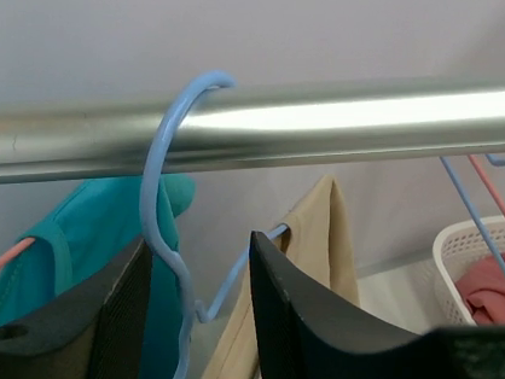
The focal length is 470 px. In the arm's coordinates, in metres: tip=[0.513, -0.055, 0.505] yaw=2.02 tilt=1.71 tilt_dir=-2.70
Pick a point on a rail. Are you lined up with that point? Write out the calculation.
Rail: pixel (393, 116)
Going straight down, the gripper lands at: (197, 243)
Error right in the image ≈ 0.051 m
Error up in the image ≈ -0.005 m, after correcting for the viewing angle (in raw pixels, the point is above the landing spot)
Image right, in the arm's axes = (cos(yaw), sin(yaw)) = (cos(2.02), sin(2.02)) = (-0.434, 0.901)
Image up, in the arm's axes = (-sin(yaw), cos(yaw)) = (-0.901, -0.434)
Move = error right × image right + error up × image up = 0.051 × (-0.434, 0.901) + (-0.005) × (-0.901, -0.434) = (-0.018, 0.048) m
New position = tip + move = (0.513, -0.055) + (-0.018, 0.048) = (0.495, -0.007) m
Distance to move = √((-0.018)² + 0.048²) = 0.051 m
Lined up (within 0.02 m)? 0.051 ≥ 0.02, so no
